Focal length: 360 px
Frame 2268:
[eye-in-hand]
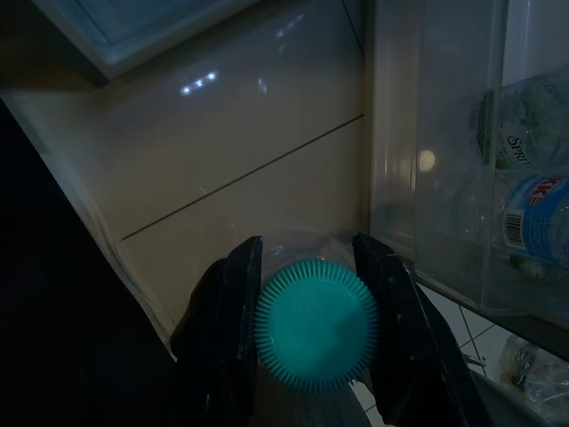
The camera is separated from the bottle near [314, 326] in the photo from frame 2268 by 77 mm.
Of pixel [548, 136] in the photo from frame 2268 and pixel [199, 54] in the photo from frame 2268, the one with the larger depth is pixel [199, 54] in the photo from frame 2268.
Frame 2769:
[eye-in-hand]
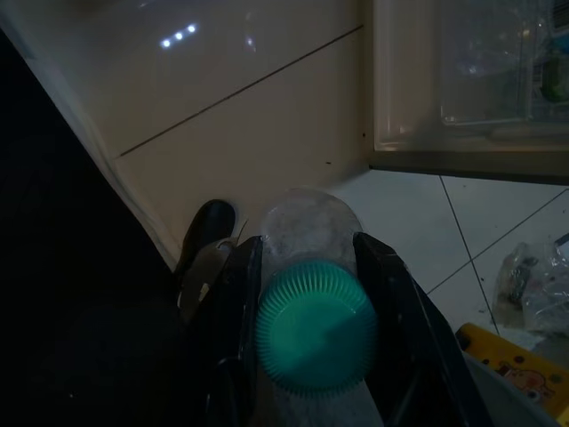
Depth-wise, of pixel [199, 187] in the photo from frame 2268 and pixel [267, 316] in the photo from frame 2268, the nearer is pixel [267, 316] in the photo from frame 2268.
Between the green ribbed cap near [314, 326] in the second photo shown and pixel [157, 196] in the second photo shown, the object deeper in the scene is pixel [157, 196] in the second photo shown.
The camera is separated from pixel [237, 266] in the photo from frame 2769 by 88 mm.
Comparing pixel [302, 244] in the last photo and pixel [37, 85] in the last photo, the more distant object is pixel [37, 85] in the last photo.
